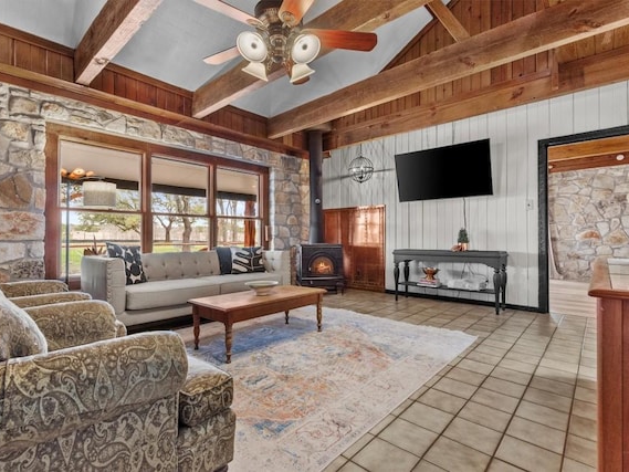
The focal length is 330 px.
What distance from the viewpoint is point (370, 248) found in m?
6.03

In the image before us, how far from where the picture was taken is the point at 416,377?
93.2 inches

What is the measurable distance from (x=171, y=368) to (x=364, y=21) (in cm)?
278

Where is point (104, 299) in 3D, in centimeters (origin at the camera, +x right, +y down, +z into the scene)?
(-200, 60, 304)

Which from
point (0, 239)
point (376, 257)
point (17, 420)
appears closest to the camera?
point (17, 420)

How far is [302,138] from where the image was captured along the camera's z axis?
6038 mm

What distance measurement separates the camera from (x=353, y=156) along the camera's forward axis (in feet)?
20.7

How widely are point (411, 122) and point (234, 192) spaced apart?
9.94 feet

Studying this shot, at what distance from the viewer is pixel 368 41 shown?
2.44 meters

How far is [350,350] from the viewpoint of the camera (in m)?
2.85

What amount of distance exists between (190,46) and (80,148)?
69.3 inches

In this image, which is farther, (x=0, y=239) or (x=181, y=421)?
(x=0, y=239)

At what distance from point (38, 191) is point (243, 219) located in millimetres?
2783

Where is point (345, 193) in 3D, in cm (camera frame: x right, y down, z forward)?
(59, -82, 641)

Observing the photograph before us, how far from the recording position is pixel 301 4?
2.12m

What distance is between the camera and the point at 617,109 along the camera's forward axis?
156 inches

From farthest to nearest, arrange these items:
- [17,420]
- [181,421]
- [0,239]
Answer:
[0,239] > [181,421] > [17,420]

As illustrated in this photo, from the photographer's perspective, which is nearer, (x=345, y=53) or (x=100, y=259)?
(x=100, y=259)

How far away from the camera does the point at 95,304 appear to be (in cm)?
166

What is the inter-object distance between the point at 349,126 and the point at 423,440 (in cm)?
503

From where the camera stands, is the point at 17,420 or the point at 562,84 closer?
the point at 17,420

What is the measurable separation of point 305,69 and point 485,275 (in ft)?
12.7

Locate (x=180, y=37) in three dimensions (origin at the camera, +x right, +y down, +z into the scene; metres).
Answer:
(-1.49, -2.21, 3.57)
